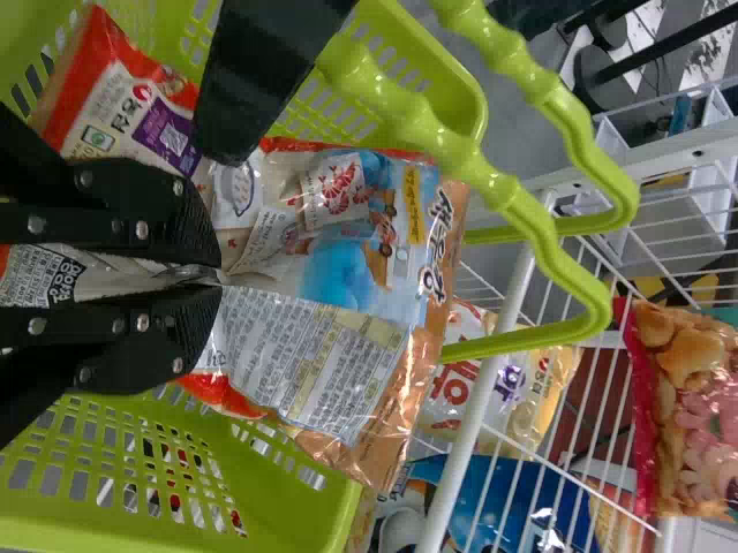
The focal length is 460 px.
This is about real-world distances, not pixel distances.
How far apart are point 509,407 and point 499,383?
0.094 feet

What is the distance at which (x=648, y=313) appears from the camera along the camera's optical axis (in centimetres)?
37.1

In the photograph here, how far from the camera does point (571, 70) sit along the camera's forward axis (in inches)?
79.29

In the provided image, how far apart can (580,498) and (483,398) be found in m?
0.17

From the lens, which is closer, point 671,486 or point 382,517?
point 671,486

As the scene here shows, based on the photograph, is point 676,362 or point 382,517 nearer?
point 676,362

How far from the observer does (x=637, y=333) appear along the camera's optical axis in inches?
14.71

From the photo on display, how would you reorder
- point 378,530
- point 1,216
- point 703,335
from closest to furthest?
point 1,216 < point 703,335 < point 378,530

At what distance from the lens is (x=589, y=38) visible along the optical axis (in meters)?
2.12

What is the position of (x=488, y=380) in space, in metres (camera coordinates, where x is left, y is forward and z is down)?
(-0.071, 0.282, 0.067)

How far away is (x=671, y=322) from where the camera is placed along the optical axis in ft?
1.17

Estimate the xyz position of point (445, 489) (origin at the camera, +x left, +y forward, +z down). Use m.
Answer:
(-0.042, 0.264, 0.126)

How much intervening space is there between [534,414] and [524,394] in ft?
0.08

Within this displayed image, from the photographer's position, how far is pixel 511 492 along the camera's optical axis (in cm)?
37.6

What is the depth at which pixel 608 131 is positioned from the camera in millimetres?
2038

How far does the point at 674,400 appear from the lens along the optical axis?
343 mm

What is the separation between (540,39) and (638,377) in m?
1.96

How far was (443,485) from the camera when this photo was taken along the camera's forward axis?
0.871 feet

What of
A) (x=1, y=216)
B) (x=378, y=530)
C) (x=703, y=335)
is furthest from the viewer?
(x=378, y=530)

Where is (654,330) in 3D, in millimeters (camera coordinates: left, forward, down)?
(-225, 363, 45)

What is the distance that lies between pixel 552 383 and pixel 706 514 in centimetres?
20.5

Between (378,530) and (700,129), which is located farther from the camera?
(378,530)

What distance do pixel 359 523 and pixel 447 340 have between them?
0.22m
